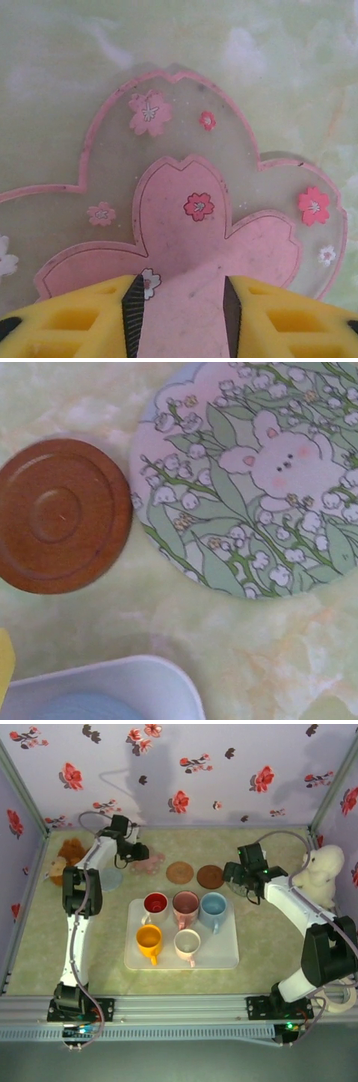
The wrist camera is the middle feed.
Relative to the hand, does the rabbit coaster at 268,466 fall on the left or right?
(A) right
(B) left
A

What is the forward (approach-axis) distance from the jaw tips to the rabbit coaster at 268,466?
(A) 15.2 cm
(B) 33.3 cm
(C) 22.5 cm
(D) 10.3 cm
A

